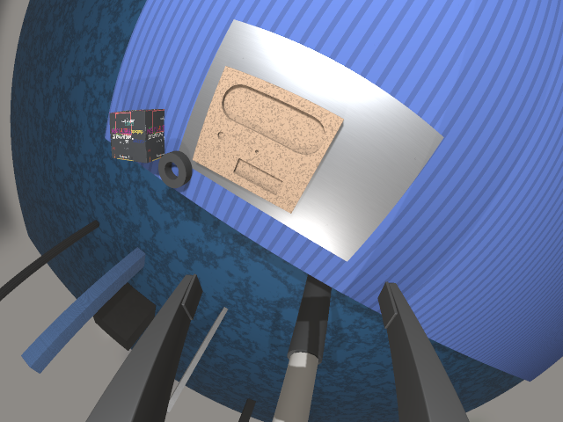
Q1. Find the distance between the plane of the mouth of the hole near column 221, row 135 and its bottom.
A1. 0.004 m

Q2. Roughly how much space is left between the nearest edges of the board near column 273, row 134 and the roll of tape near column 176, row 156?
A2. 0.017 m

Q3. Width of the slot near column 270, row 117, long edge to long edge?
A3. 0.054 m

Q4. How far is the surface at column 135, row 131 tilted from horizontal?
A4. 0 deg

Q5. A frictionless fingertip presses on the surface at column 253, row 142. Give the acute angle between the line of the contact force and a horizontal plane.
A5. 90 deg

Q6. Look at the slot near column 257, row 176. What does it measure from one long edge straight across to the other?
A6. 0.025 m

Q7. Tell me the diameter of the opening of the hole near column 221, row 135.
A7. 0.012 m

